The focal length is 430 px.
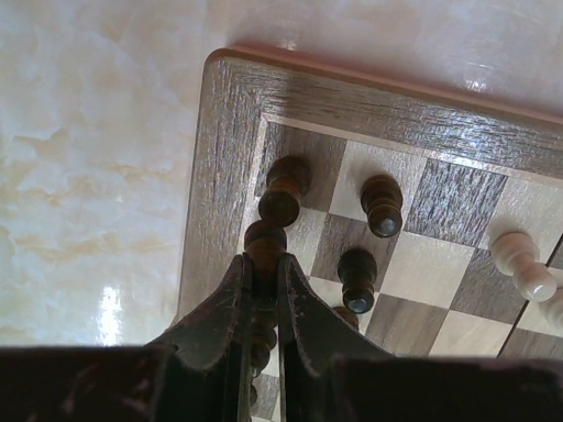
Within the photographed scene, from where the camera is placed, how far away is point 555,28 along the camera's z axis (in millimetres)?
156

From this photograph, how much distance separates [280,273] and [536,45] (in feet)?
0.425

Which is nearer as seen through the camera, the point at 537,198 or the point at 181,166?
the point at 537,198

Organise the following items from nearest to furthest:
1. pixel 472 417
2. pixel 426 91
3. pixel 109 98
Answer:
pixel 472 417 → pixel 426 91 → pixel 109 98

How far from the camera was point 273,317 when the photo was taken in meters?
0.177

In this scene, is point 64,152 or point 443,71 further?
point 64,152

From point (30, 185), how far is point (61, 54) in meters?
0.069

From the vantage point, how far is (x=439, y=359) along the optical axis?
3.5cm

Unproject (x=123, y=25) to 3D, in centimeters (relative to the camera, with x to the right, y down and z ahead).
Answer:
(-6.5, -7.7, 17.5)

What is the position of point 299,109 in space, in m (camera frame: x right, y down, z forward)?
(0.007, -0.037, 0.155)

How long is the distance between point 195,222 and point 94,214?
6.7cm

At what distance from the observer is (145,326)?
0.241m

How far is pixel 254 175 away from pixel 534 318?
0.130m

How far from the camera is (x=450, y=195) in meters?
0.161

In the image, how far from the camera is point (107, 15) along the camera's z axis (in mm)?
174

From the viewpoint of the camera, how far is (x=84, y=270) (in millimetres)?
231

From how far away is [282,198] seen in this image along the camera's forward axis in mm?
139

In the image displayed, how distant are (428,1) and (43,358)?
16.9 cm

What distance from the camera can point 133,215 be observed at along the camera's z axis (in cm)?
21.2

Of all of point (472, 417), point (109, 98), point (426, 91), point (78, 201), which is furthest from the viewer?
point (78, 201)

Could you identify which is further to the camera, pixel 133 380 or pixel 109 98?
pixel 109 98

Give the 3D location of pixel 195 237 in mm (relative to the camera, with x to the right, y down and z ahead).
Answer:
(-37, 11, 184)

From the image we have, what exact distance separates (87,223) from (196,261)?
69 millimetres
